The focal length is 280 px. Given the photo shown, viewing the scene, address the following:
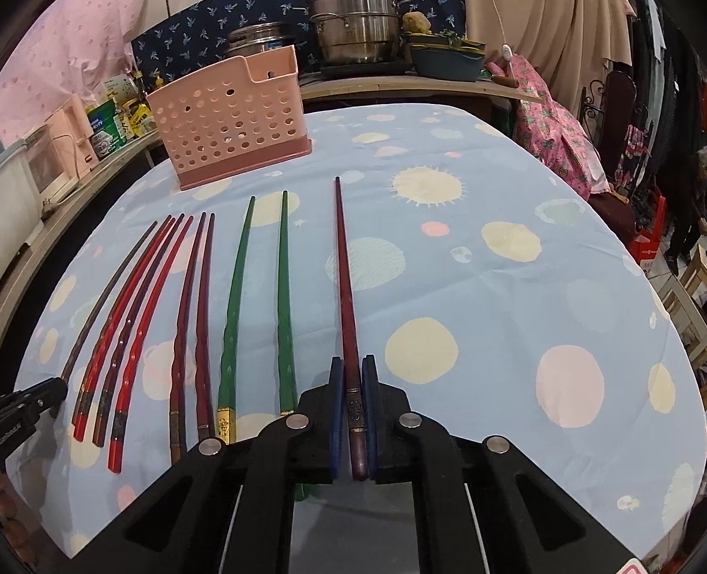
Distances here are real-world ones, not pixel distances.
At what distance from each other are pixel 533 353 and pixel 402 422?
0.088 metres

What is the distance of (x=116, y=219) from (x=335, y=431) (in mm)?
452

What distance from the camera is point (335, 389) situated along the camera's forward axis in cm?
9.6

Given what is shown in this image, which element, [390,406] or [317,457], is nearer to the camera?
[317,457]

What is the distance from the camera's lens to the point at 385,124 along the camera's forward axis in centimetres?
37.0

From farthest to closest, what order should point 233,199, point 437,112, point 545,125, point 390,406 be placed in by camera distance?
point 545,125 > point 437,112 > point 233,199 > point 390,406

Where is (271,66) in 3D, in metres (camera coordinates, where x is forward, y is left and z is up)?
(0.265, 0.103, 0.280)

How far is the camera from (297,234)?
0.666ft

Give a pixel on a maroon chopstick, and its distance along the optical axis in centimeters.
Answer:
(343, 282), 16.4 centimeters

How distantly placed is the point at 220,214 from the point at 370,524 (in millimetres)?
266

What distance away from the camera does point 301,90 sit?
23.10 inches

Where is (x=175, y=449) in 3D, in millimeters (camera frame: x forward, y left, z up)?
(102, 88, -79)

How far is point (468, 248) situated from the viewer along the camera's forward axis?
0.173m

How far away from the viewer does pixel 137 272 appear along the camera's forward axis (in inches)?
8.03

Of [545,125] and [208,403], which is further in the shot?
[545,125]

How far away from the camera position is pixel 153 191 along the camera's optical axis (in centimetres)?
34.2

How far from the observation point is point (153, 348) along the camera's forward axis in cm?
14.9

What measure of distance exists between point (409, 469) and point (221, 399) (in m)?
0.097
